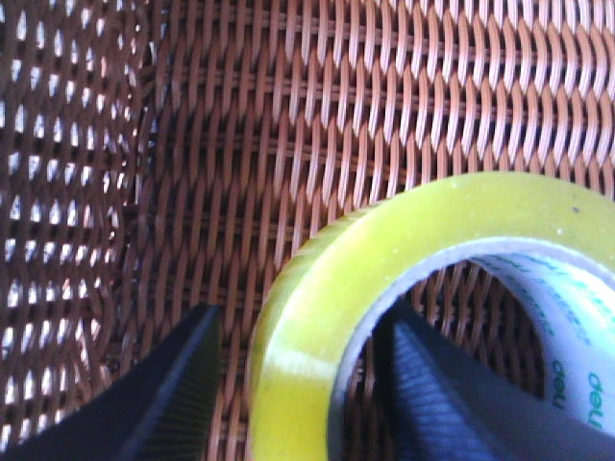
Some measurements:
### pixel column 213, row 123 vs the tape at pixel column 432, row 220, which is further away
Pixel column 213, row 123

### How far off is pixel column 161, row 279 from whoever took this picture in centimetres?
15.6 cm

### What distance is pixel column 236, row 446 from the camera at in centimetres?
15.5 cm

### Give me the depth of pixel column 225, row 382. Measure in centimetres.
15.5 cm

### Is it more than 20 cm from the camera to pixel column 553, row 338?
Nope

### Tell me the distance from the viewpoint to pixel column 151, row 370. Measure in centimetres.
8.1 cm

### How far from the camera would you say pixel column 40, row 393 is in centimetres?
13.3 cm

